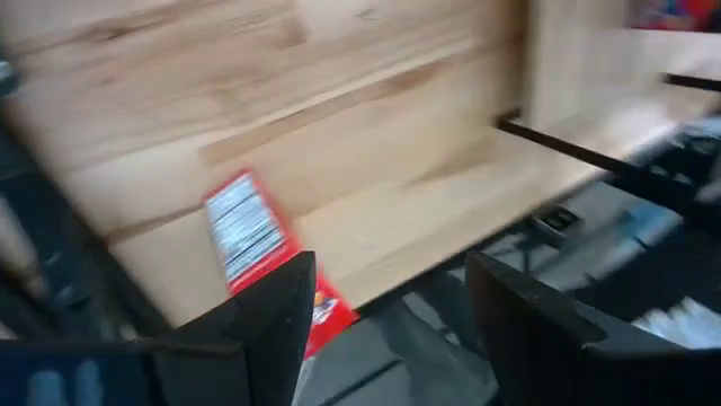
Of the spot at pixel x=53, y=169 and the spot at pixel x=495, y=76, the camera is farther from the spot at pixel x=495, y=76.
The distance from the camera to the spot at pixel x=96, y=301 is 8.2 inches.
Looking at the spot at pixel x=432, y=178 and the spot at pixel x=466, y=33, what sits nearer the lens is the spot at pixel x=466, y=33.
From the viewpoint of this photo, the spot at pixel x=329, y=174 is 12.6 inches away.
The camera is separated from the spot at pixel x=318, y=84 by 11.0 inches.
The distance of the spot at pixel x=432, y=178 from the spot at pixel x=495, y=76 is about 4.6 inches.
